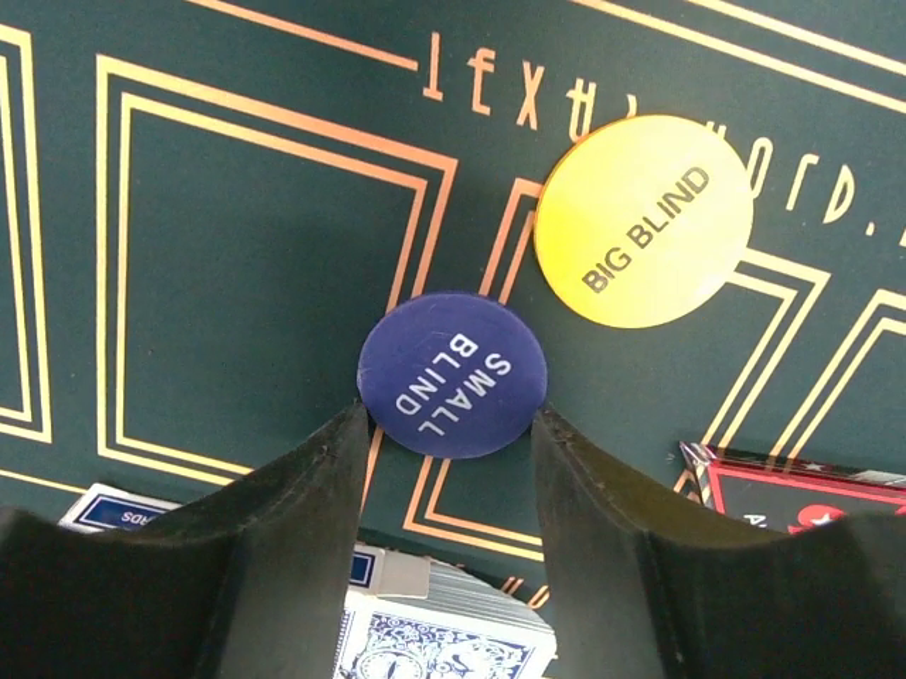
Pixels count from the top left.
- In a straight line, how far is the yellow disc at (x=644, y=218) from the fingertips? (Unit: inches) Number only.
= 2.8
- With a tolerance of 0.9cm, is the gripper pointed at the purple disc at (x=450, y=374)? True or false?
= false
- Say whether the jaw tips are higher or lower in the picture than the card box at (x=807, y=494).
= higher
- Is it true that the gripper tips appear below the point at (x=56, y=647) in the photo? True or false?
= false
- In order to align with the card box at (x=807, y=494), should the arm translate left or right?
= right
